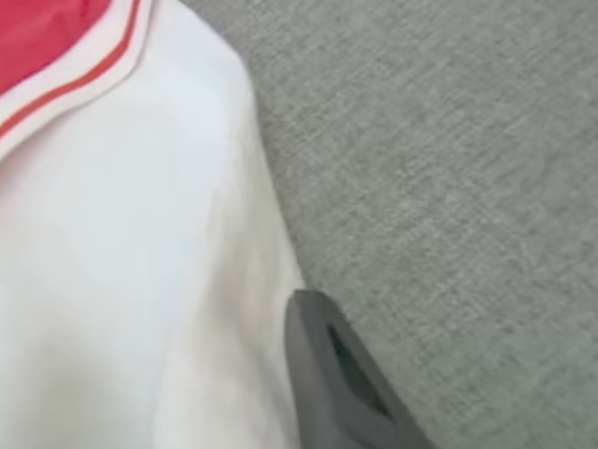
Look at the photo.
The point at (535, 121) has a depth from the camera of 129 mm.
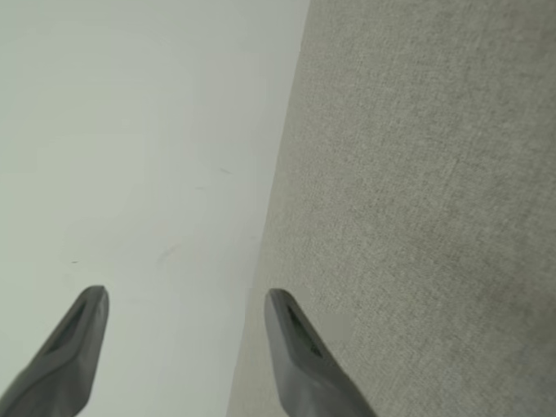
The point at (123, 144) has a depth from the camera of 491 mm.
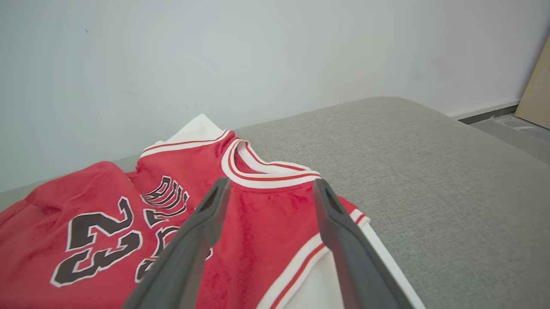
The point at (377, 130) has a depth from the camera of 311 mm.
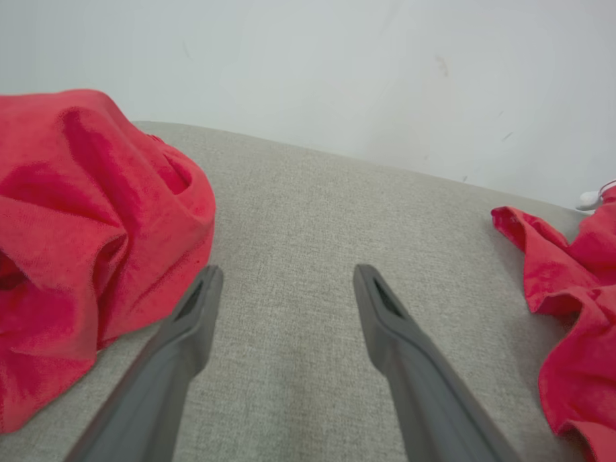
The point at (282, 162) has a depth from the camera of 298 mm.
